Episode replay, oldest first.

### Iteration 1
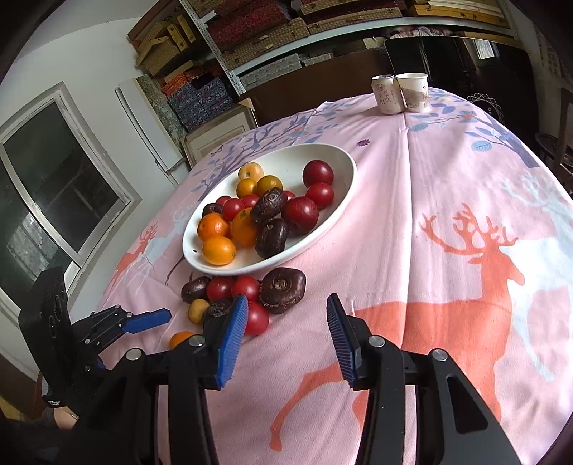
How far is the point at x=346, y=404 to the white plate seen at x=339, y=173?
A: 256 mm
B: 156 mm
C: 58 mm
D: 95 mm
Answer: A
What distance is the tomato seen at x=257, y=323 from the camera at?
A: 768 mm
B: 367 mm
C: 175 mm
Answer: C
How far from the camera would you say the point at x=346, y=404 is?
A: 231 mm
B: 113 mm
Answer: B
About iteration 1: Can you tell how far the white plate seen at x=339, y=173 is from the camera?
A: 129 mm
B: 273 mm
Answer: B
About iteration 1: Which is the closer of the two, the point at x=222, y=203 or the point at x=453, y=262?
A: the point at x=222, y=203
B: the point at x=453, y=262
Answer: B

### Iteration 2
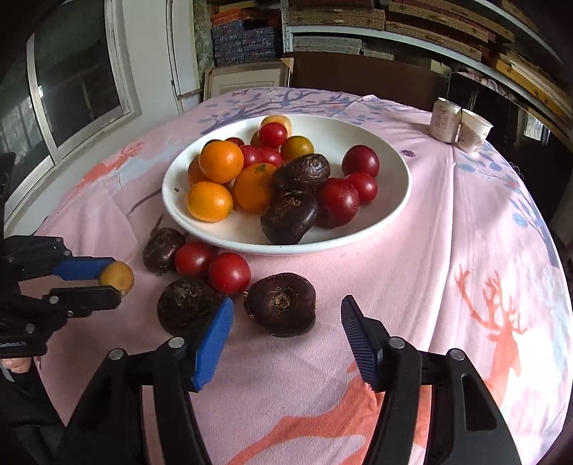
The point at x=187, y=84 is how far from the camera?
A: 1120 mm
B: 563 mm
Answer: A
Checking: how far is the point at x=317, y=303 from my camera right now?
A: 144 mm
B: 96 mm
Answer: A
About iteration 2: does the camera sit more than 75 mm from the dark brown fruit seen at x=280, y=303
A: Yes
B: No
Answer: A
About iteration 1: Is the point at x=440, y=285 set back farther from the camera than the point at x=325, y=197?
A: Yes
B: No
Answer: B
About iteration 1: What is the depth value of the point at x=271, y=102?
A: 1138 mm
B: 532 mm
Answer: A
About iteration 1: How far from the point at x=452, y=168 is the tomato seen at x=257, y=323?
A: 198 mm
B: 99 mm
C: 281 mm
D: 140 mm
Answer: C
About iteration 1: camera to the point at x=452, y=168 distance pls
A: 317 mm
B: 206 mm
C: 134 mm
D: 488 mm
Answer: B
